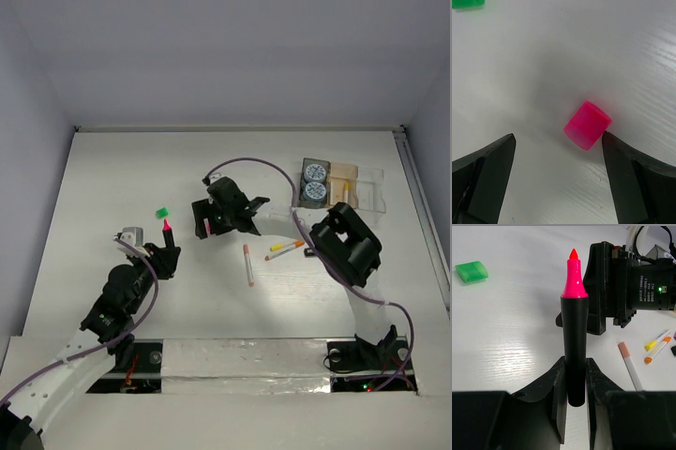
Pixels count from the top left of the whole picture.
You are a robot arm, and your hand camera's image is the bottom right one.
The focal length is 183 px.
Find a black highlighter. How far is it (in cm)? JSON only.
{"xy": [576, 333], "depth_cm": 10.9}
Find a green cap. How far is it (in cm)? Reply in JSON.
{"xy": [471, 271], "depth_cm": 24.3}
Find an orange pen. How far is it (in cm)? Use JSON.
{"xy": [657, 352], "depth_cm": 39.4}
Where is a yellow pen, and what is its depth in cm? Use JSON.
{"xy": [656, 339], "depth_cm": 41.2}
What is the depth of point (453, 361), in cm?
20.1
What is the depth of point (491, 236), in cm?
29.7
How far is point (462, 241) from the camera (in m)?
0.27
